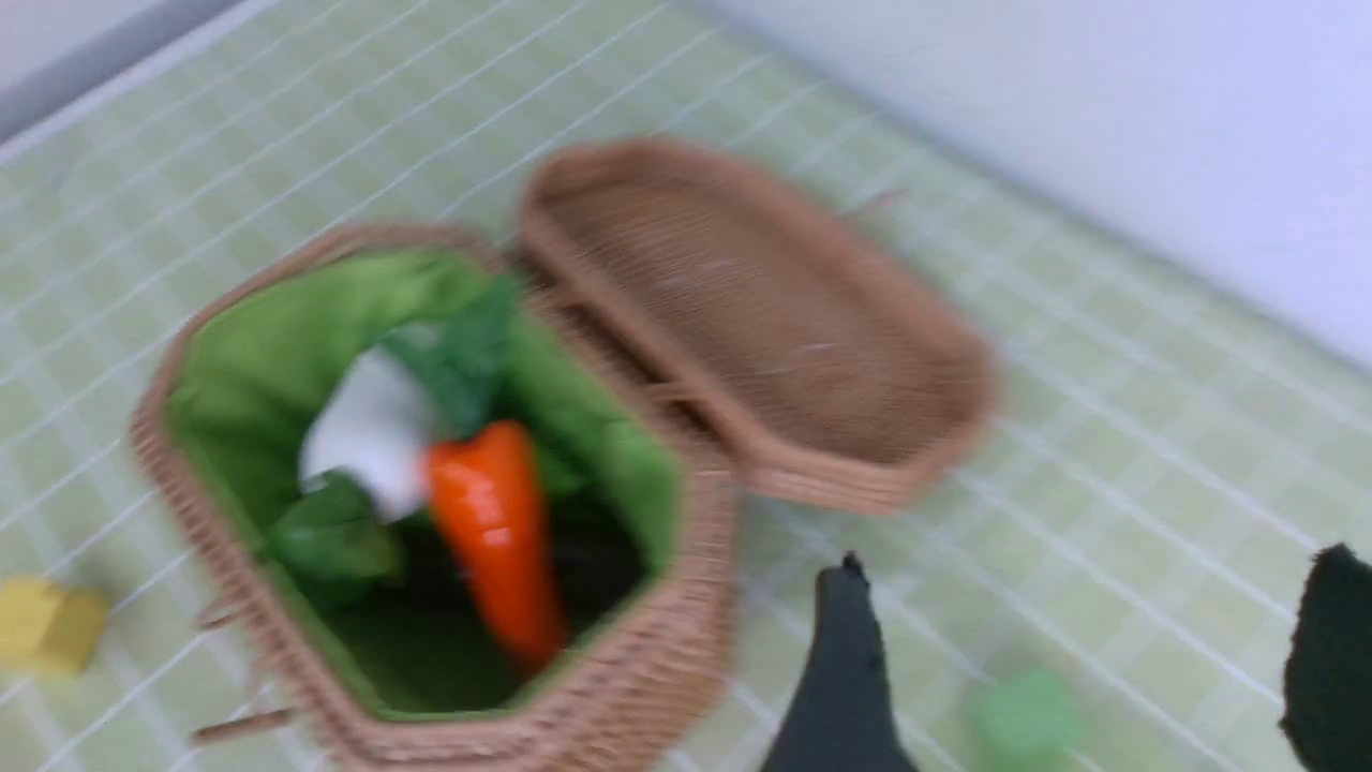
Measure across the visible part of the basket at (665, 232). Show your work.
Real size ≈ 38.9 cm
Edge pixels: (194, 548), (990, 375)
Size in pixels = √((990 - 194)² + (548 - 375)²) = 815 px
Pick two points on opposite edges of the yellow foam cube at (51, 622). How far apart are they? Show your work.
Real size ≈ 4.5 cm
Edge pixels: (48, 673), (55, 583)
Size in pixels = √((55 - 48)² + (673 - 583)²) = 90 px
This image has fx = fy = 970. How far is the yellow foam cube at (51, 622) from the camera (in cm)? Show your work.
Distance = focal length · real size / size in pixels = 970 · 4.5 / 90 = 48.5 cm
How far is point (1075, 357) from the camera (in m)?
0.565
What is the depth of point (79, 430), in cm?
61.1
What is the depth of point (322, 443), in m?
0.443
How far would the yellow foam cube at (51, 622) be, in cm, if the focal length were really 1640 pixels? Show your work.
Distance = focal length · real size / size in pixels = 1640 · 4.5 / 90 = 82.0 cm
